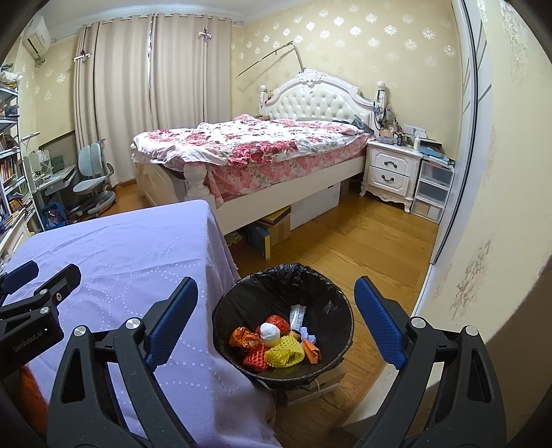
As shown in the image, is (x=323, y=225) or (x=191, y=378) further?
(x=323, y=225)

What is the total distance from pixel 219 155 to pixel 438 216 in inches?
71.43

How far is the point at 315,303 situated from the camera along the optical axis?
1.504ft

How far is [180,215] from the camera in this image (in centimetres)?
45.5

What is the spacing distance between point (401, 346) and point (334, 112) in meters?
2.550

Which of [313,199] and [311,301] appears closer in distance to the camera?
[311,301]

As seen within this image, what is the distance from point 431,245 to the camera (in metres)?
1.264

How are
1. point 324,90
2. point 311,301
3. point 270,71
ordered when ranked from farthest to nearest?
point 270,71 → point 324,90 → point 311,301

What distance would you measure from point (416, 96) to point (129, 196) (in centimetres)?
339.7

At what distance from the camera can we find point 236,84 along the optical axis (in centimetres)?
306.4

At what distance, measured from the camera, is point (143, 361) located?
0.048 metres

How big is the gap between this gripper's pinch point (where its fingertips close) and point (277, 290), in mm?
370

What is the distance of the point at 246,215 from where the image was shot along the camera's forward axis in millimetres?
1069

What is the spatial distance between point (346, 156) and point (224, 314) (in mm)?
1513

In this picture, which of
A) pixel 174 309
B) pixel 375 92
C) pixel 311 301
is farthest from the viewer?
pixel 375 92

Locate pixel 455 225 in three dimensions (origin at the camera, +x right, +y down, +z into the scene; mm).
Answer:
(929, 16, 820)

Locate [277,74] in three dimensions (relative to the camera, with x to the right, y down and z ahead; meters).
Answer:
(0.005, -2.176, 2.584)

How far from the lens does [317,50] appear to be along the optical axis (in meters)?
1.998

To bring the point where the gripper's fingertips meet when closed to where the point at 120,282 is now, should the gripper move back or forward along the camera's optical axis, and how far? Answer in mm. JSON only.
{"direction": "forward", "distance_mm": 139}

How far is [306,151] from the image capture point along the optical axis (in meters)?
1.178

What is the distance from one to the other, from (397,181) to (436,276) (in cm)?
107.9

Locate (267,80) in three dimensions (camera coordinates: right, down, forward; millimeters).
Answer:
(-149, -2190, 2743)

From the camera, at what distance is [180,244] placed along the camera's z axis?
358 millimetres

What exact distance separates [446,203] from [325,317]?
1.724 meters

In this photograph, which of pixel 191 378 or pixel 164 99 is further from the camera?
pixel 164 99

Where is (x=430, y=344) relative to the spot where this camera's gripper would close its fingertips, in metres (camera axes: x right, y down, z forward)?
(0.056, 0.009, -0.075)

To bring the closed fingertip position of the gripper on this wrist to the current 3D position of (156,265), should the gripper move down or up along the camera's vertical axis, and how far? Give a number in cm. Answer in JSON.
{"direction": "down", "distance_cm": 3.4}
